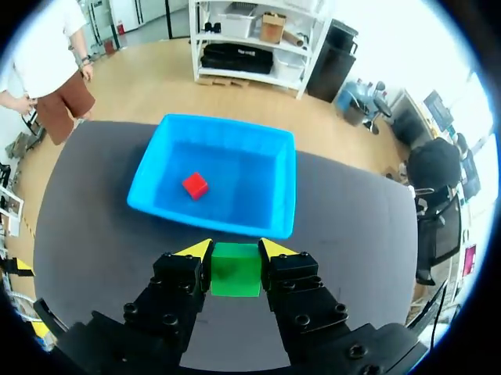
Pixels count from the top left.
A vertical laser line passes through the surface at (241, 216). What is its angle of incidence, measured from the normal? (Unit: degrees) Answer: 1
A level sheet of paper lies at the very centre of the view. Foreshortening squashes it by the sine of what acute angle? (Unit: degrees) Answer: 66
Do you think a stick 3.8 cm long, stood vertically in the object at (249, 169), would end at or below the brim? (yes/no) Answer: Yes
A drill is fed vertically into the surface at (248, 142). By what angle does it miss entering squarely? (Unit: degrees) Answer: 86
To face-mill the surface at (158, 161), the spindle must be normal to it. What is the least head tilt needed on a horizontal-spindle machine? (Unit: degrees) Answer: 0
